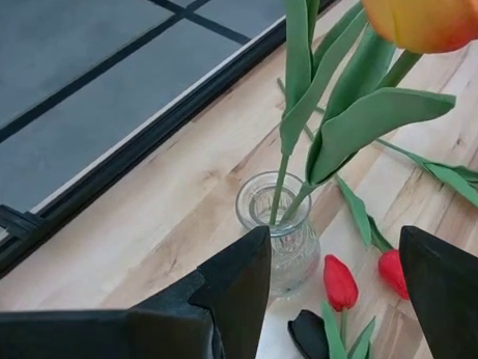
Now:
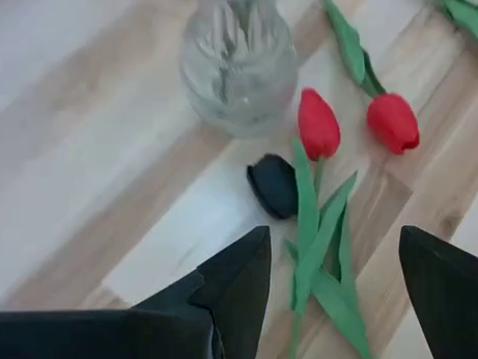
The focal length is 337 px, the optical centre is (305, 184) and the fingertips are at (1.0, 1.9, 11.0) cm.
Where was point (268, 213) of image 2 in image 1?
out of view
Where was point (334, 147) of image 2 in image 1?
[353, 301]
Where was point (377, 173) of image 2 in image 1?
[393, 315]
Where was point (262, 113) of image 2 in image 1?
[297, 279]
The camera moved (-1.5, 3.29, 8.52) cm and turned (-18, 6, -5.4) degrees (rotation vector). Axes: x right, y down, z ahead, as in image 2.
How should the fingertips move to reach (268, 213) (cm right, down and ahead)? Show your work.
In image 1: out of view, so can't triangulate
Estimated depth ≈ 22.5 cm
Right of the camera = (x - centre x) × depth / focal length = (268 - 305) × 22.5 / 337 = -2.5 cm
Down from the camera = (y - centre y) × depth / focal length = (213 - 184) × 22.5 / 337 = 1.9 cm
Offset = (right, down, depth) - fingertips = (-2.5, 1.9, 22.5) - (1.0, 1.9, 11.0) = (-3.5, 0.0, 11.5) cm
Would closing now pinch that exact spot? no
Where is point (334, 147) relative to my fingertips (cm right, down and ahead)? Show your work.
In image 1: (353, 301)
Lens distortion: small
With the camera's turn undone = (353, 301) rotated by (18, -6, 5.4) degrees = (310, 192)
Parallax in y = 192 - 147 = 45 px
Pixels from centre = 192 - 184 = 8 px
Depth = (focal length × move down - pixels from centre × move ahead) / parallax = (337 × 3.29 - 8 × 8.52) / 45 = (1108.73 - 68.16) / 45 = 1040.57 / 45 = 23.1 cm
Right of the camera = (x - centre x) × depth / focal length = (334 - 305) × 23.1 / 337 = 2.0 cm
Down from the camera = (y - centre y) × depth / focal length = (147 - 184) × 23.1 / 337 = -2.5 cm
Offset = (right, down, depth) - fingertips = (2.0, -2.5, 23.1) - (1.0, 1.9, 11.0) = (1.0, -4.4, 12.1) cm
Would closing now pinch that exact spot? no
